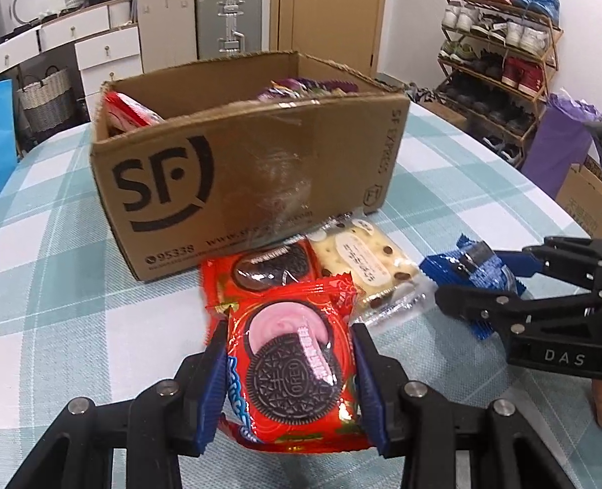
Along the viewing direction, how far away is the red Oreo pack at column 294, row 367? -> Close to 0.105 m.
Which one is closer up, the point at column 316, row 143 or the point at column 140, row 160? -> The point at column 140, row 160 is in front.
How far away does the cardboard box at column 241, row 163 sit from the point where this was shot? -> Maybe 0.204 m.
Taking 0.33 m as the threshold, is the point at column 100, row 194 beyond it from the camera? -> no
